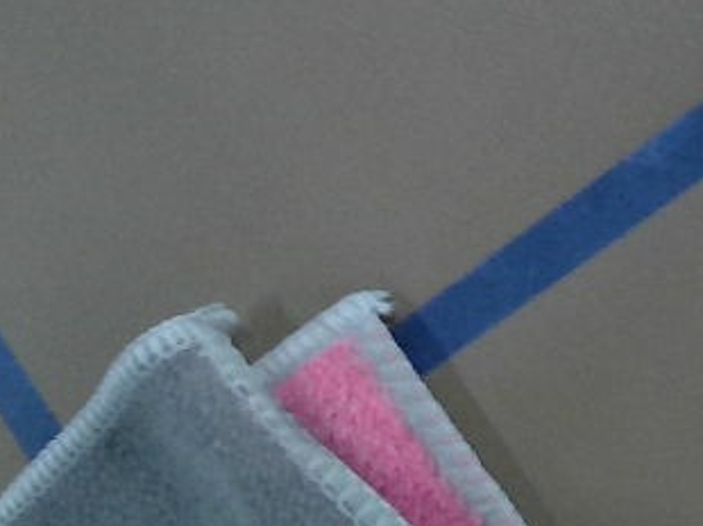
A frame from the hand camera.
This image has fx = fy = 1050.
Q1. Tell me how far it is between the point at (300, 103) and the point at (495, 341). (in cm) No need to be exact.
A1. 5 cm

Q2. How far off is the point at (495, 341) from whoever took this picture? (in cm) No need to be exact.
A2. 18 cm

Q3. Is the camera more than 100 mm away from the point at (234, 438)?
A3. yes

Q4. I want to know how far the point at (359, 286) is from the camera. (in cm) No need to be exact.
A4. 18 cm

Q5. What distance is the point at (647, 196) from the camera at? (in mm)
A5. 166 mm

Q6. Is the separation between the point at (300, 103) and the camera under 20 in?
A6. yes

